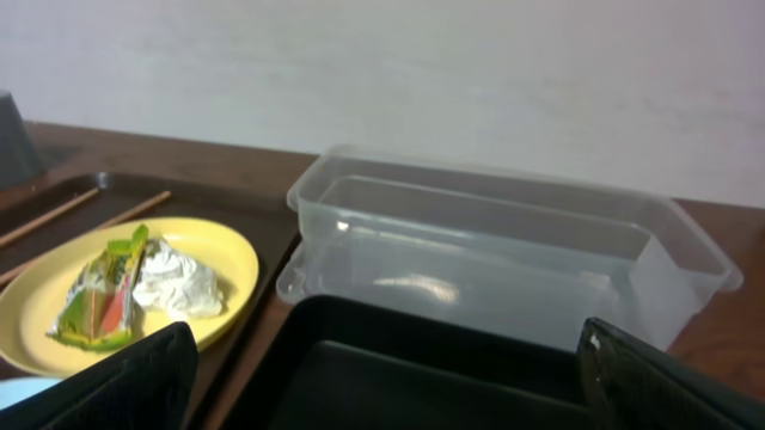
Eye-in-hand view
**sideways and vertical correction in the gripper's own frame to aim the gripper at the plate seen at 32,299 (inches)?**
10.8 inches to the left, 4.6 inches down

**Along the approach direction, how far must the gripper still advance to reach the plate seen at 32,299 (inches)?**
6.8 inches

